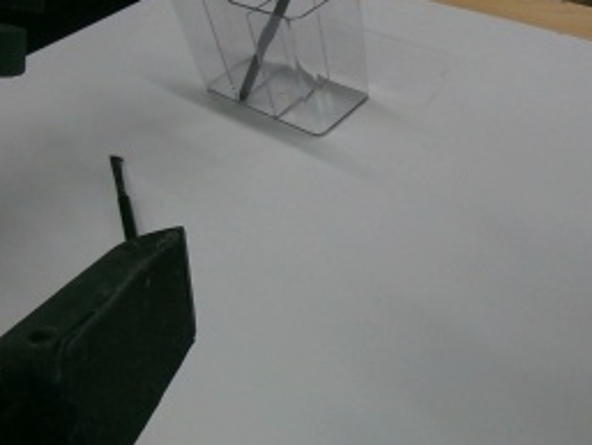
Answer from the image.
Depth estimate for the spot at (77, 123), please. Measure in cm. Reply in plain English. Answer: Approximately 41.2 centimetres.
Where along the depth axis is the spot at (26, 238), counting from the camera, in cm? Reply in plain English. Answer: 33.1 centimetres from the camera.
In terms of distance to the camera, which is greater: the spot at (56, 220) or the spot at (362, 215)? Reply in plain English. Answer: The spot at (56, 220), by depth.
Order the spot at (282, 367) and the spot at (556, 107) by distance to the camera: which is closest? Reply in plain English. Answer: The spot at (282, 367) is closer to the camera.
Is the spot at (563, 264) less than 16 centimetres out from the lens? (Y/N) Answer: N
